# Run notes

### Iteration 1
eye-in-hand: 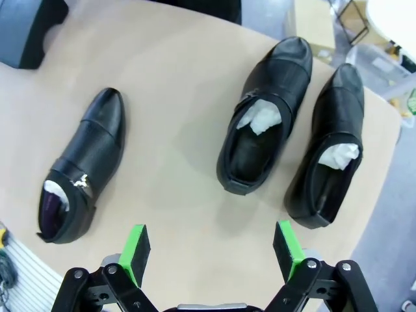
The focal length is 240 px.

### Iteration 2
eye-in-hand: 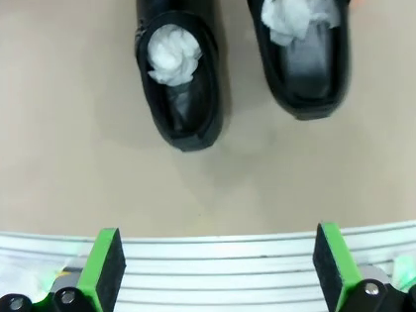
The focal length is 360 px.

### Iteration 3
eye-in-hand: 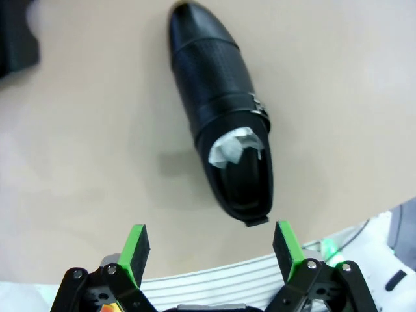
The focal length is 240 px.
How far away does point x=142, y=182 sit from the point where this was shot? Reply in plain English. From the lens, point x=142, y=182 is about 0.317 meters away.
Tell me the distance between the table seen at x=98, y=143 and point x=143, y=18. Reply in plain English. The estimated distance from point x=143, y=18 to the table seen at x=98, y=143 is 0.180 meters.
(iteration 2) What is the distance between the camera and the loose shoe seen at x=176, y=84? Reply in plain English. Along the camera's viewing axis, the loose shoe seen at x=176, y=84 is 0.323 meters out.
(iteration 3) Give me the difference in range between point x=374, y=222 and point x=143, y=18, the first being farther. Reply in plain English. Subtracting the depth of point x=143, y=18 from that of point x=374, y=222 gives 0.243 meters.
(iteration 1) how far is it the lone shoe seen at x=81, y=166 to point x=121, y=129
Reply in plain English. The 3D distance between the lone shoe seen at x=81, y=166 and point x=121, y=129 comes to 0.087 meters.
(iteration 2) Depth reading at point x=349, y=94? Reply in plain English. Measured from the camera, point x=349, y=94 is 0.383 meters away.
